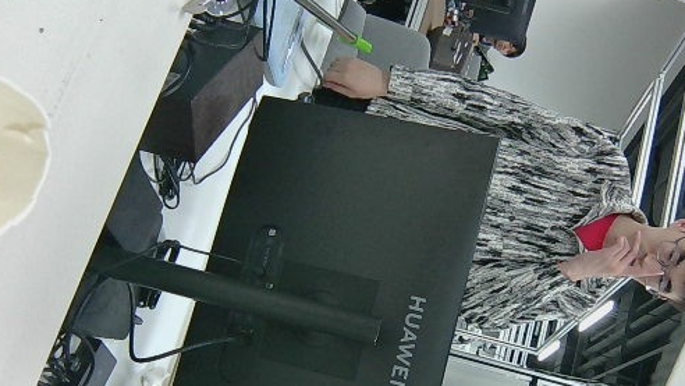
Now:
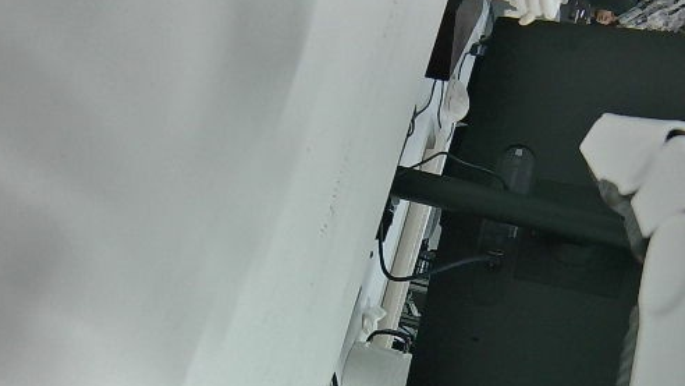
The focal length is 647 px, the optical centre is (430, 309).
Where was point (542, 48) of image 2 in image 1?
[301, 131]
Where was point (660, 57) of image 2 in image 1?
[407, 149]
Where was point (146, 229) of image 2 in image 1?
out of view
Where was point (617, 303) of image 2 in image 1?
[353, 384]
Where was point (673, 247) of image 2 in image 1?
moved
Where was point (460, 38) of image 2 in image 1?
[210, 121]
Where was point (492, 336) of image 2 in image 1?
out of view
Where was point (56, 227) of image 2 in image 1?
out of view
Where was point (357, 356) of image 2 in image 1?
out of view
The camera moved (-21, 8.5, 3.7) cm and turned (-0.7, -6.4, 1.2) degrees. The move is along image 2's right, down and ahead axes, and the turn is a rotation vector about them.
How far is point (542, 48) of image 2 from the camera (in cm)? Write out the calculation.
In image 1: (301, 131)
Lens distortion: small
Without the rotation = (301, 131) rotated by (0.7, 6.4, -1.2) degrees = (371, 127)
Shift in x = 371 - 542 = -171 px
Pixels from centre = 371 - 430 = -59 px
Depth = (focal length × move right - pixels from centre × move ahead) / shift = (647 × (-21) - (-59) × 3.7) / (-171) = (-13587 - (-218.3)) / (-171) = -13368.7 / (-171) = 78.2 cm
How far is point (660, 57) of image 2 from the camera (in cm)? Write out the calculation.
In image 1: (407, 149)
Lens distortion: small
Without the rotation = (407, 149) rotated by (0.7, 6.4, -1.2) degrees = (476, 140)
Shift in x = 476 - 660 = -184 px
Pixels from centre = 476 - 430 = 46 px
Depth = (focal length × move right - pixels from centre × move ahead) / shift = (647 × (-21) - 46 × 3.7) / (-184) = (-13587 - 170.2) / (-184) = -13757.2 / (-184) = 74.8 cm
